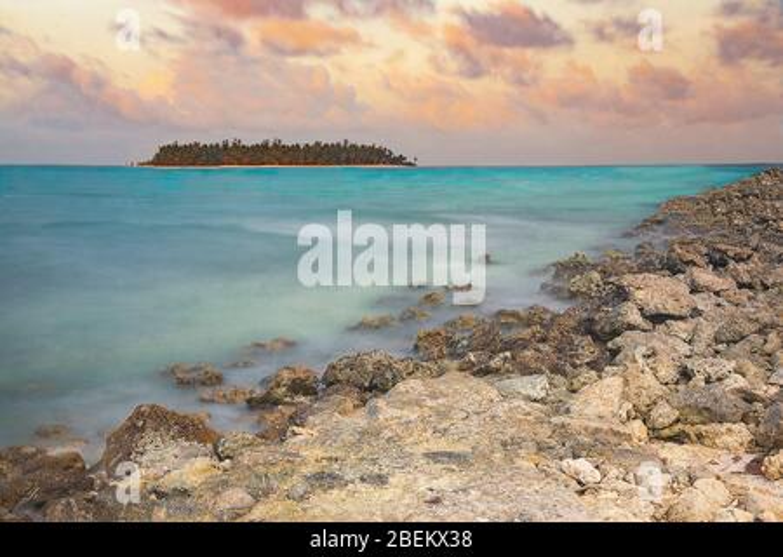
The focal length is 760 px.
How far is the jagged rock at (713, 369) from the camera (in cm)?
573.0
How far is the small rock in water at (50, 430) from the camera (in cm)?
602.3
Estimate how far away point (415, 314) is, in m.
9.539
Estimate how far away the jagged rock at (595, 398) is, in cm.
522.7
